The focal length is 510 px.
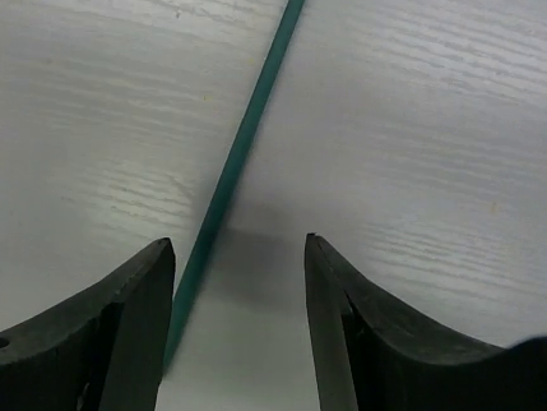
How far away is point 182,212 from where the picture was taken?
0.17 metres

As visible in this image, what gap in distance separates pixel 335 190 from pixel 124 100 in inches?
2.94

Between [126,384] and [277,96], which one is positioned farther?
[277,96]

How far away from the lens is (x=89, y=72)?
6.20 inches

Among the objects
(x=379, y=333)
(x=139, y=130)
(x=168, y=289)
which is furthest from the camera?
(x=139, y=130)

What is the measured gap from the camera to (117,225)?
0.17m

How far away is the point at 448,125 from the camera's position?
6.30 inches

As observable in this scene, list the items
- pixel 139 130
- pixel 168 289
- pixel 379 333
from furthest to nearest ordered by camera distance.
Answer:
pixel 139 130, pixel 168 289, pixel 379 333

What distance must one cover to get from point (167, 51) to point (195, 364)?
11.0cm

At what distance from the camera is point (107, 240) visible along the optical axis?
0.17 metres

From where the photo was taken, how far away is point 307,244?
0.16m

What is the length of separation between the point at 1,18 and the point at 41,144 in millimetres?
41

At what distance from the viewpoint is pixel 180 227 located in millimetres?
171

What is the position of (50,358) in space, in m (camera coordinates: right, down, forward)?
(-0.029, 0.020, 0.065)

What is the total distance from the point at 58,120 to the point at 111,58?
2.8 cm

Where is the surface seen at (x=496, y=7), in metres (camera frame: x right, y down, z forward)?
(0.067, -0.060, 0.150)

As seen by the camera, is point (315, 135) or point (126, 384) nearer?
point (126, 384)

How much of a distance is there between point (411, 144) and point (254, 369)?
97 millimetres

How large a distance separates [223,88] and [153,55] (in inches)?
0.96

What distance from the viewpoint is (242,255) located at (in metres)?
0.17

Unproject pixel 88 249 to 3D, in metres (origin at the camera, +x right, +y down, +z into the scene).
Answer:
(-0.064, 0.015, 0.174)

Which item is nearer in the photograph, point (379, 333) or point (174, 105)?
point (379, 333)

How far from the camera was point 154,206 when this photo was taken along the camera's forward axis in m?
0.17
